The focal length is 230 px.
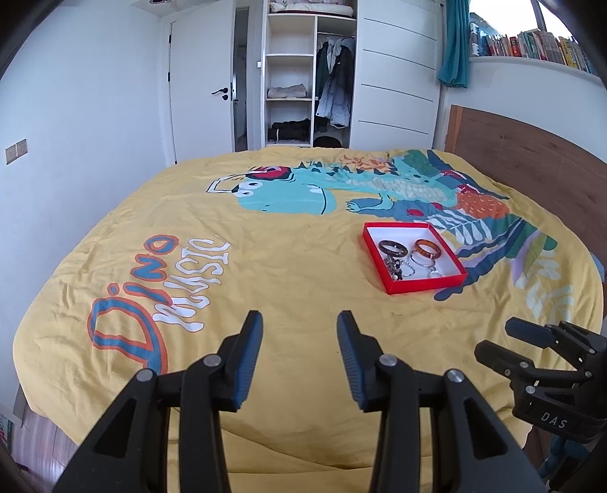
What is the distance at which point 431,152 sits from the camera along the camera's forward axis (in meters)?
1.09

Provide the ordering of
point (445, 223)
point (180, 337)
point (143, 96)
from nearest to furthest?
point (180, 337) → point (445, 223) → point (143, 96)

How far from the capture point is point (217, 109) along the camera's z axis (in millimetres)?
1623

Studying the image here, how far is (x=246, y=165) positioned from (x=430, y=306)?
39.13 inches

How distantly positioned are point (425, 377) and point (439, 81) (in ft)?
6.55

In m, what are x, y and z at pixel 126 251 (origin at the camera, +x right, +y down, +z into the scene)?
(-0.466, -0.011, 0.497)

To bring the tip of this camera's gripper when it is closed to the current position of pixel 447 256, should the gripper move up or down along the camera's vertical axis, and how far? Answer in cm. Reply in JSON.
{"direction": "up", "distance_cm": 3.4}

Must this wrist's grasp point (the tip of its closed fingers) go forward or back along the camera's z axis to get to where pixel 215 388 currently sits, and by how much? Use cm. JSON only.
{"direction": "back", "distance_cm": 6.1}

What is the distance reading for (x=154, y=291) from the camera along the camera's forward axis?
387 mm

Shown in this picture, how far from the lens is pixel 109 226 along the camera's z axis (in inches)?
23.88

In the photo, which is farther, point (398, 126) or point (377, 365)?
point (398, 126)

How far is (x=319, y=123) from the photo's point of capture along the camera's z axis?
5.239 ft

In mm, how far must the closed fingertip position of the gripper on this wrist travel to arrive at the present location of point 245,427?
215

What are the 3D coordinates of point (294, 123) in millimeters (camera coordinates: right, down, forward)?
(-47, -1049, 1638)

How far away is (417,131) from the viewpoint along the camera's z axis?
1.51 meters

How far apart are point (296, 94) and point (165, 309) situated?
172.8 cm

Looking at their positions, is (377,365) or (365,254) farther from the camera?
(365,254)

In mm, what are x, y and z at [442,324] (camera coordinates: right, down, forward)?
(261, 125, 358)

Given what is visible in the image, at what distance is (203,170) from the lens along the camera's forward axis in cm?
101.2

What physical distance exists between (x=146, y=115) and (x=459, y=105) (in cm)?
262.1

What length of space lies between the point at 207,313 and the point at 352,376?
331mm

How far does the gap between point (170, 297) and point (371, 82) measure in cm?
178.7

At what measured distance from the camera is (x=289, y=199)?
0.73m

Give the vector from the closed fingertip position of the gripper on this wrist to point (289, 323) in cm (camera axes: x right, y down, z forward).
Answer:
(-1.8, 7.5, 23.6)

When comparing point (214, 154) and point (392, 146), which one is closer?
point (392, 146)

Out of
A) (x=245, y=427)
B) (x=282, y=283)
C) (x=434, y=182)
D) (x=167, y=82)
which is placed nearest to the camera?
(x=245, y=427)

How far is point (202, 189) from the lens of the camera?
0.81 meters
